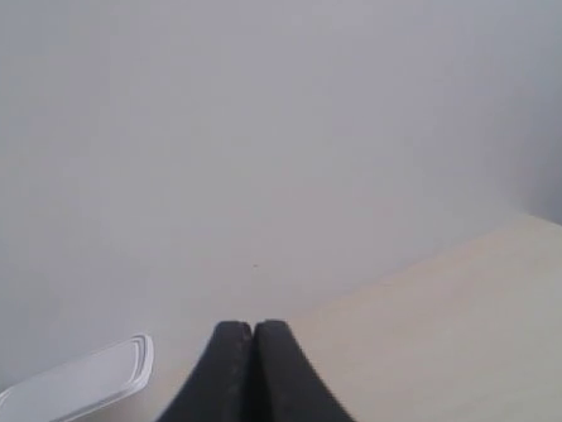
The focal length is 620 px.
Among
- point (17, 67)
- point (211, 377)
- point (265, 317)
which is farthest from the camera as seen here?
point (265, 317)

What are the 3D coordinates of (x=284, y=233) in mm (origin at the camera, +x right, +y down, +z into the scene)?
(4, 24, 684)

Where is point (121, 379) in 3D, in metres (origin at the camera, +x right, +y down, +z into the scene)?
(-0.154, 0.162, 0.600)

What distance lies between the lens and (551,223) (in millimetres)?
759

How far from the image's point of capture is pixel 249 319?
28.00 inches

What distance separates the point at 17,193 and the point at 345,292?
1.241 ft

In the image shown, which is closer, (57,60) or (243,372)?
(243,372)

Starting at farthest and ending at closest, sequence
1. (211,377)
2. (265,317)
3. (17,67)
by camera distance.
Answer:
(265,317)
(17,67)
(211,377)

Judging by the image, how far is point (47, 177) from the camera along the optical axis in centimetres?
57.3

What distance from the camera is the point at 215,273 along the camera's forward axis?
673 millimetres

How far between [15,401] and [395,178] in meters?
0.46

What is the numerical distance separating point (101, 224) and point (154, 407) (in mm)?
190

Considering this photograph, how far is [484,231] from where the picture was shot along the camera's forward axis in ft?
2.52

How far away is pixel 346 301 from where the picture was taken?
2.433ft

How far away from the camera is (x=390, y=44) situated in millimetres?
640

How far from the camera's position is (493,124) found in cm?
71.6

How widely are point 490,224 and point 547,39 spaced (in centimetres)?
21.8

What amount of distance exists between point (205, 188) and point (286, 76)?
0.14m

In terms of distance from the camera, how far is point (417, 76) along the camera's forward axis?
663mm

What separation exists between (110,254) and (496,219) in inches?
17.94

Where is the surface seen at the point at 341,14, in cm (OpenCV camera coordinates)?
(5.9, -19.2, 60.9)

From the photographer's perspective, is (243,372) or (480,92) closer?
(243,372)

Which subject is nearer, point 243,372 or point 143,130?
point 243,372
